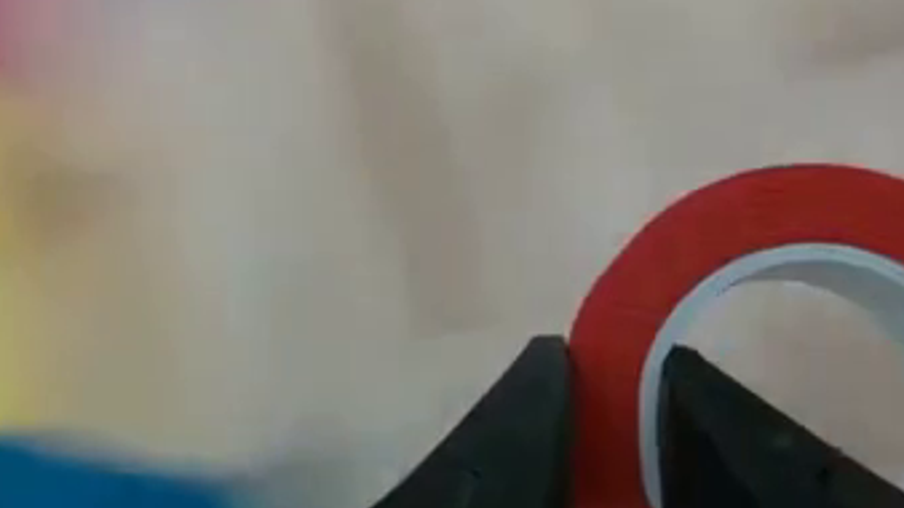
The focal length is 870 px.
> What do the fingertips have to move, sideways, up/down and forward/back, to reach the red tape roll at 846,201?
29 mm to the right, 22 mm up, 6 mm forward
